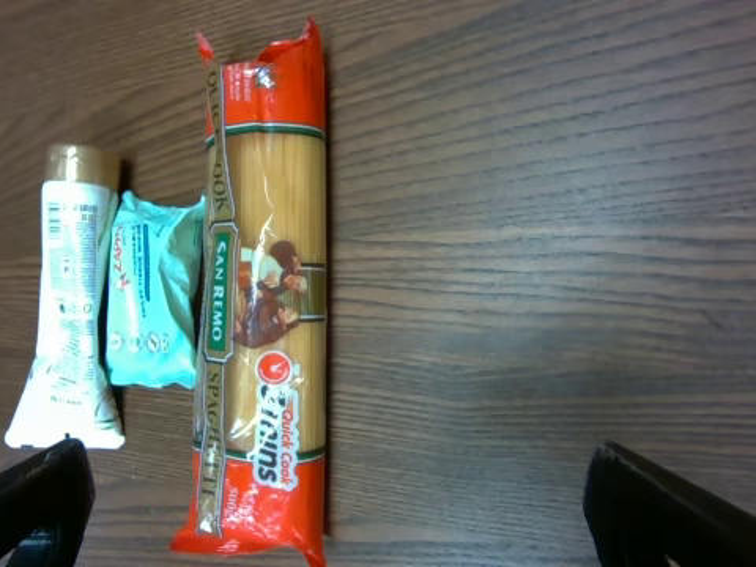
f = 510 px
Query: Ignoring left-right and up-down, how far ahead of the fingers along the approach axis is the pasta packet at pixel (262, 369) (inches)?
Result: 6.4
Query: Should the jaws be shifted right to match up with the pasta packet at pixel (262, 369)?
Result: No
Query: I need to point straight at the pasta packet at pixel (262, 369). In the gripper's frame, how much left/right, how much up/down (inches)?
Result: left by 1.6, then down by 3.5
